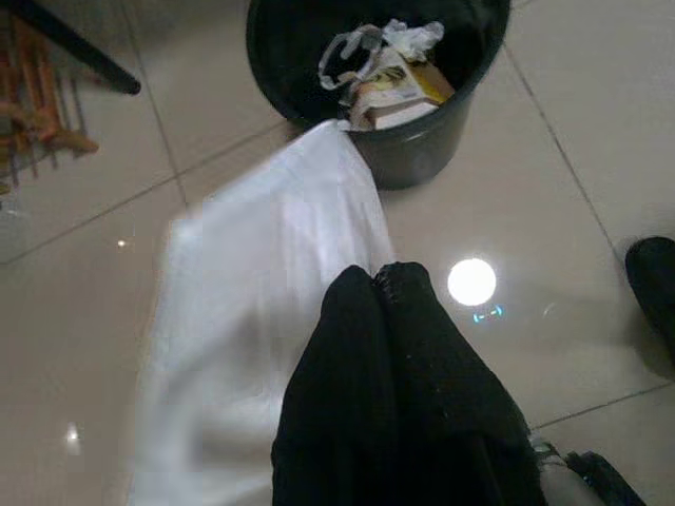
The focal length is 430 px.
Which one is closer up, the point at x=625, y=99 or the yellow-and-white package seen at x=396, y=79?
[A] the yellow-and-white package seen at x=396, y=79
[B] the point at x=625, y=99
A
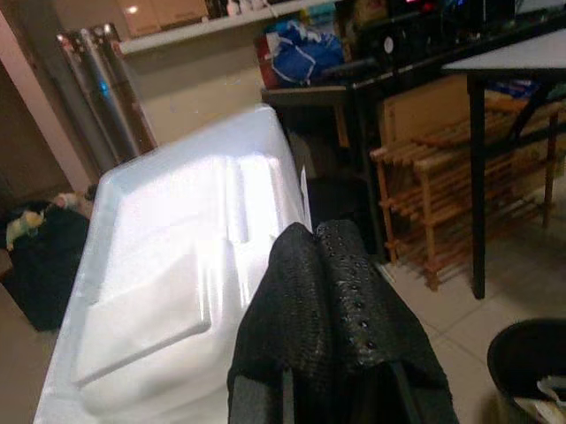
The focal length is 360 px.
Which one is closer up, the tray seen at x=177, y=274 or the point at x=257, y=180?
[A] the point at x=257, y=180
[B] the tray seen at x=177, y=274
B
